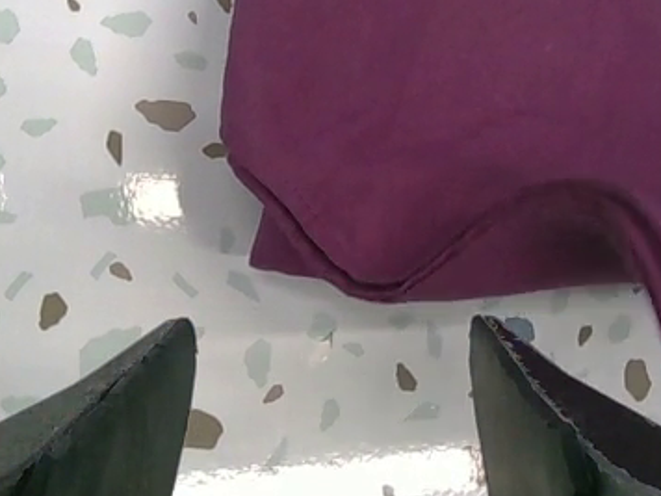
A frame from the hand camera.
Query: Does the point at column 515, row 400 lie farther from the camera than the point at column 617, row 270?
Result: No.
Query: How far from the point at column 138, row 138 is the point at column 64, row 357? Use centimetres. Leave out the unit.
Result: 8.0
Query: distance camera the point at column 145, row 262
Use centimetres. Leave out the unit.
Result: 26.2
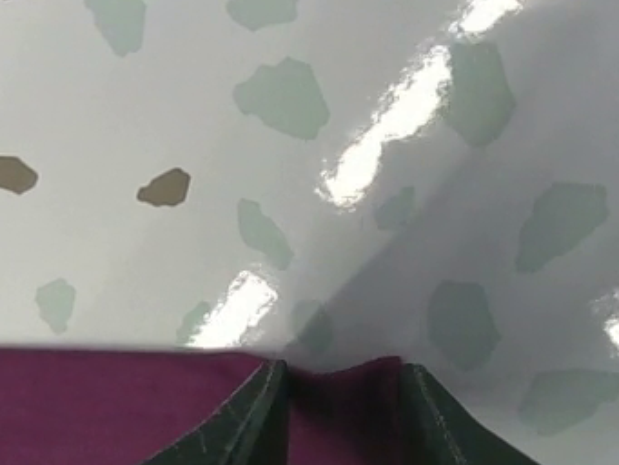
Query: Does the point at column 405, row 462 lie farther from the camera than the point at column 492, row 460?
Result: Yes.
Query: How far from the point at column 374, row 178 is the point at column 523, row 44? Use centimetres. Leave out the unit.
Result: 3.7
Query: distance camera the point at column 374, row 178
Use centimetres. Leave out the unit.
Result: 14.3
